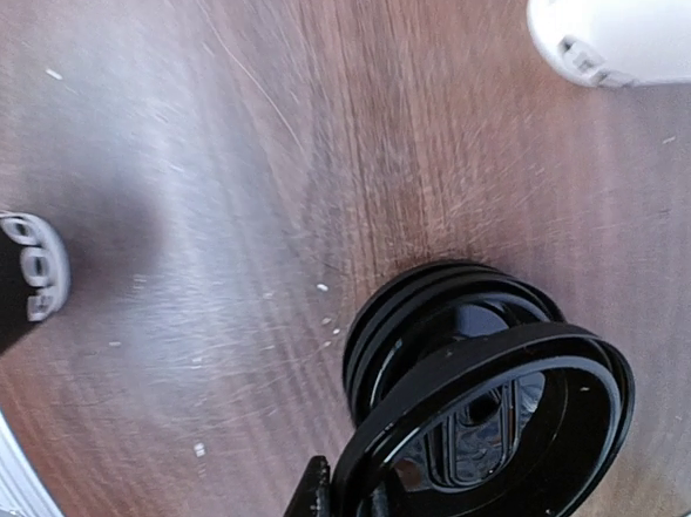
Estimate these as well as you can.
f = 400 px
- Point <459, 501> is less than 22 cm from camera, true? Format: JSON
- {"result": true}
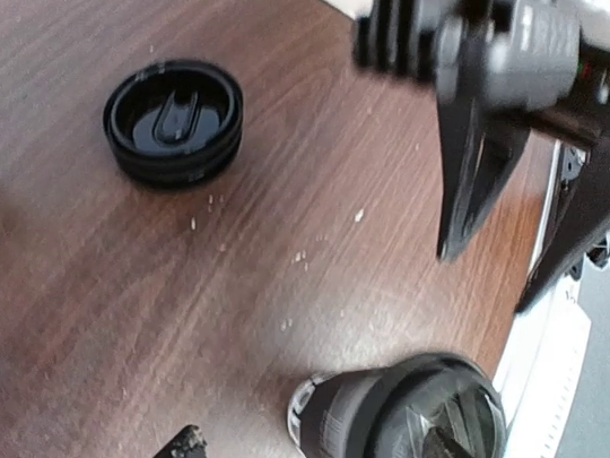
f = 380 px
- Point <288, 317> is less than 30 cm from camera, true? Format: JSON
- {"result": true}
